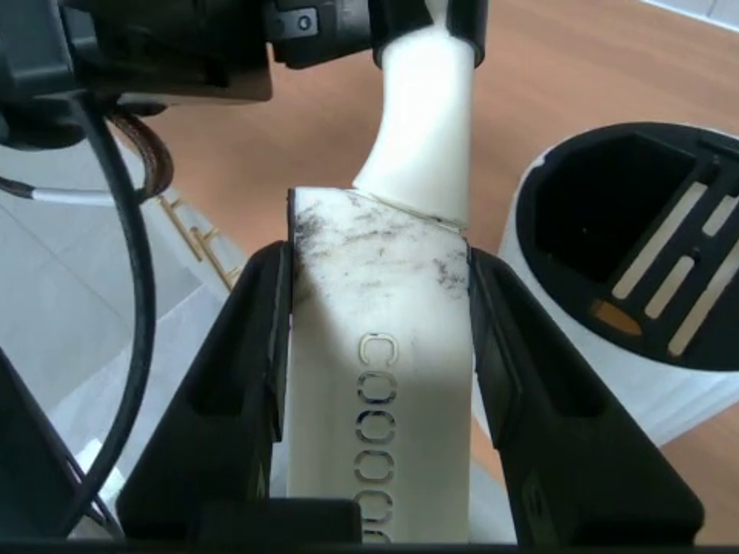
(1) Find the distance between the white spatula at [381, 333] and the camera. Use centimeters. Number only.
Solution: 12.8
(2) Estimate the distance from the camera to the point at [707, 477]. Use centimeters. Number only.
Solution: 37.7
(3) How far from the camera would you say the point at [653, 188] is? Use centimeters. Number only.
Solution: 27.7
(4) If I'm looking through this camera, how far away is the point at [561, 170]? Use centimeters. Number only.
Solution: 28.0
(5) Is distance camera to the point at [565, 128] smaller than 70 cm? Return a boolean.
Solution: True
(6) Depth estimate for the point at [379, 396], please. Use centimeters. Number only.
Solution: 12.6
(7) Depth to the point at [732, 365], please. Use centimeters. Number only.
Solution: 21.5
